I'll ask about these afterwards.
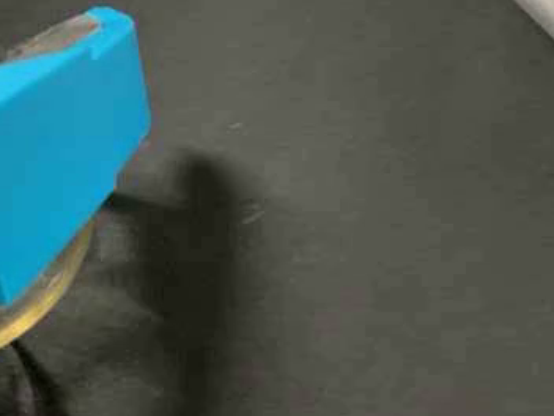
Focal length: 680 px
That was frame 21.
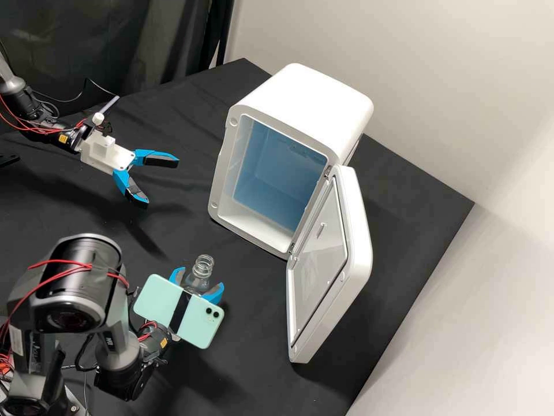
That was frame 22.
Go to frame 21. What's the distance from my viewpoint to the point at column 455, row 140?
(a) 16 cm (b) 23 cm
b

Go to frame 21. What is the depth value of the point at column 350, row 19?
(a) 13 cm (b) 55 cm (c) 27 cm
c

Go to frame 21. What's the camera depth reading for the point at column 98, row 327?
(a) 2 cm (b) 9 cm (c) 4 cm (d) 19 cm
d

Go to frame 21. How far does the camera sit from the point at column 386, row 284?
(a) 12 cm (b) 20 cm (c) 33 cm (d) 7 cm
b

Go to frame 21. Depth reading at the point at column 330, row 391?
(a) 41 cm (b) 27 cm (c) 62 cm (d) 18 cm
d

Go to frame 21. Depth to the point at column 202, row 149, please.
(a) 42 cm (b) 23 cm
b

